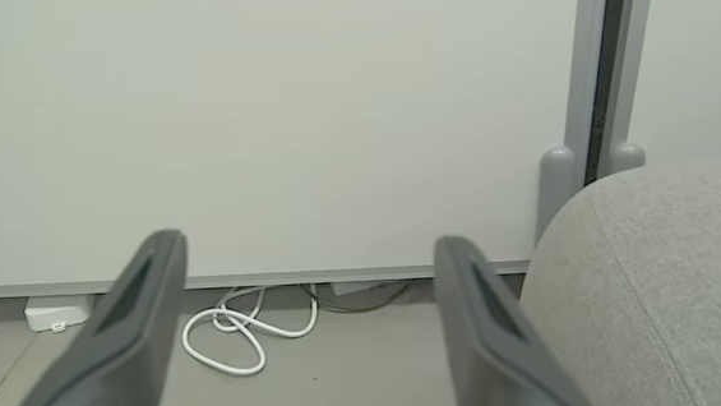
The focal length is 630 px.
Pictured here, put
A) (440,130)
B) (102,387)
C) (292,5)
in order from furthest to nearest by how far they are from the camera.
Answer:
1. (440,130)
2. (292,5)
3. (102,387)

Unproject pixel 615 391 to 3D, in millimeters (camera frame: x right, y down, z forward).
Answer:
(133, 99, 329)

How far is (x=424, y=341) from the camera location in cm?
81.4

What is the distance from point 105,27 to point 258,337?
44.0cm

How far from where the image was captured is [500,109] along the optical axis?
73.2cm

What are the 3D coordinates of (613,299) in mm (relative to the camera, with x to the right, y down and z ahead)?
(147, 57, 370)

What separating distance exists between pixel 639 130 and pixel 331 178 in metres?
0.37

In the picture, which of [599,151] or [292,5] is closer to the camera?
[292,5]

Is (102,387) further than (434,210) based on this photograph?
No

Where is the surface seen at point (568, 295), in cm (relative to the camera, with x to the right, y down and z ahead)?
(13.6, 6.1, 41.6)

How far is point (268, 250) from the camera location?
32.35 inches

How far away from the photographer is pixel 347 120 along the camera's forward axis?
73.5 centimetres

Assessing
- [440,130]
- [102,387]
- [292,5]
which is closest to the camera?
[102,387]

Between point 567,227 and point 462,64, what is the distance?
29.8cm

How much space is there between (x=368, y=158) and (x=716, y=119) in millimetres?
402

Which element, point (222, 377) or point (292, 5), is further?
point (222, 377)

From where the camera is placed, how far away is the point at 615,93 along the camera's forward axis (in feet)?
2.37

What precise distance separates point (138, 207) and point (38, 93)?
0.18 metres

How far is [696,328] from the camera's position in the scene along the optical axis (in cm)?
31.6

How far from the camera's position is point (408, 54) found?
27.52 inches

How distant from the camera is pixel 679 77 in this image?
71.2 cm

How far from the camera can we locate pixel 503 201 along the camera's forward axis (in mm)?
790

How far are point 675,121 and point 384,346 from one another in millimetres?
441
